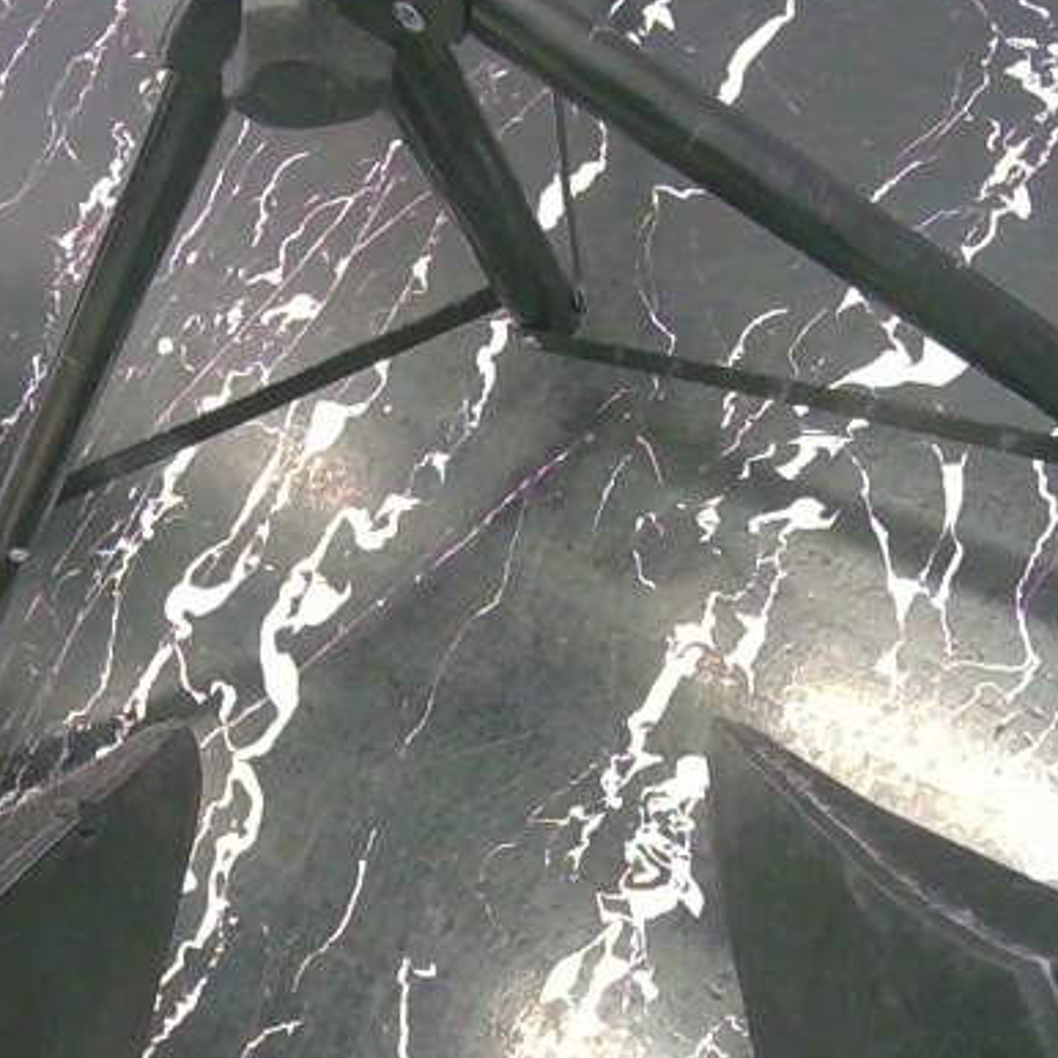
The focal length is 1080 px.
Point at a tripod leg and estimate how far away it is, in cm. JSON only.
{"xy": [437, 111], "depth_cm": 20.7}
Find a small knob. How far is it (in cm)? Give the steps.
Pixel: (302, 69)
Edge pixels: (239, 39), (390, 69)
Span in the image = √((390 - 239)² + (69 - 39)²) = 154 px
Actual span ≈ 2.5 cm
Distance = focal length · actual span / span in the image = 1080 · 2.5 / 154 = 17.5 cm
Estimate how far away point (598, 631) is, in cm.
31.5
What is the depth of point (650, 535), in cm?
31.6
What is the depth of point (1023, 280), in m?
0.296
